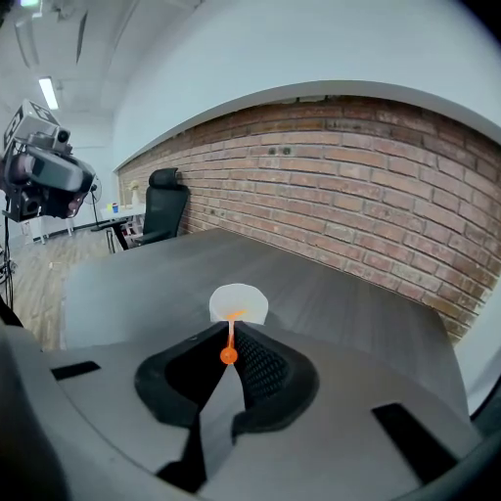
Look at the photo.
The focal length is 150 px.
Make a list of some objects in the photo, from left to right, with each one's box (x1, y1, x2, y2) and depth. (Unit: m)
1. white desk: [100, 204, 146, 220]; 1.487 m
2. black office chair: [101, 167, 189, 250]; 1.138 m
3. white cup: [209, 284, 268, 325]; 0.272 m

